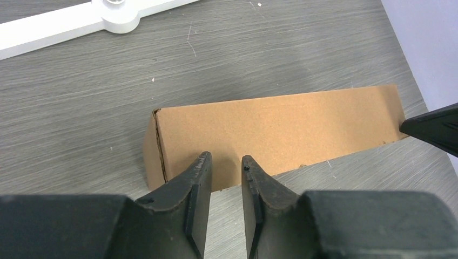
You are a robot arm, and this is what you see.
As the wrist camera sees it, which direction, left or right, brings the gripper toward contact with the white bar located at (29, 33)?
left
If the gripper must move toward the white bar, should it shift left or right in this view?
left
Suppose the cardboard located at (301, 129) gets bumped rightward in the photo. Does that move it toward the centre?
no
